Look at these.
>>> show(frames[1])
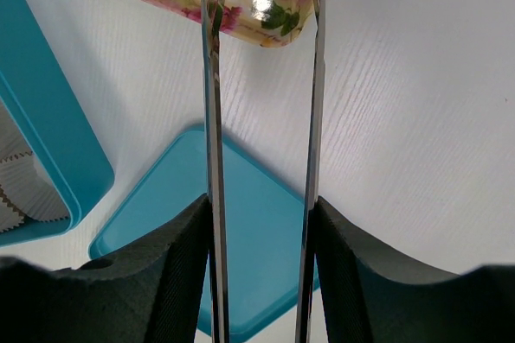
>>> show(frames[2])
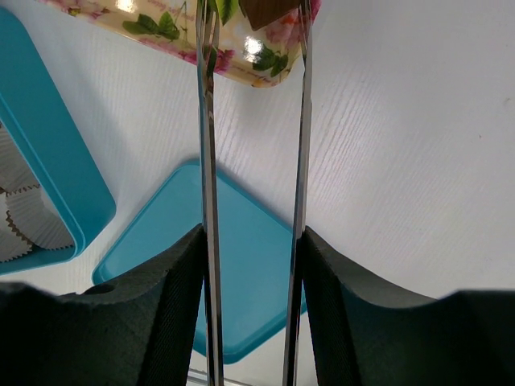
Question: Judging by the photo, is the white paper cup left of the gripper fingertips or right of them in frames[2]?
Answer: Left.

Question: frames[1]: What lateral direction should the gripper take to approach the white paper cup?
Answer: Left.

